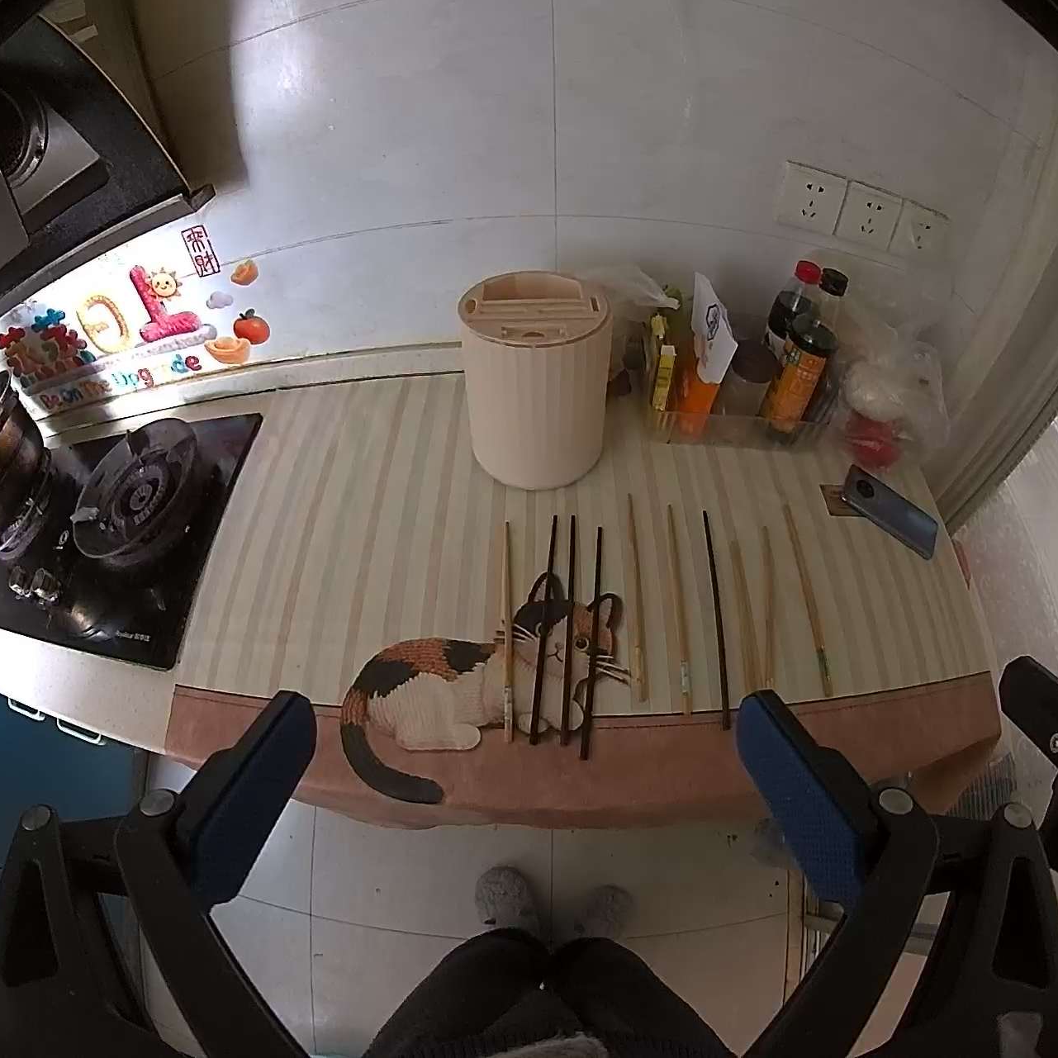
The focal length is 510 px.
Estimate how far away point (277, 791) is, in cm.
8.8
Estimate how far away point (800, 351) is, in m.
0.49
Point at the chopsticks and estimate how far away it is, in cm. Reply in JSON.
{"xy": [679, 609], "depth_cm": 49.4}
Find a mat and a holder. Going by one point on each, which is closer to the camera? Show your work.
Mat: pixel (324, 514), depth ≈ 55.1 cm
Holder: pixel (536, 381), depth ≈ 43.3 cm
Comparison: 43.3 < 55.1
Closer to the camera: holder
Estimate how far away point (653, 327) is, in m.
0.51
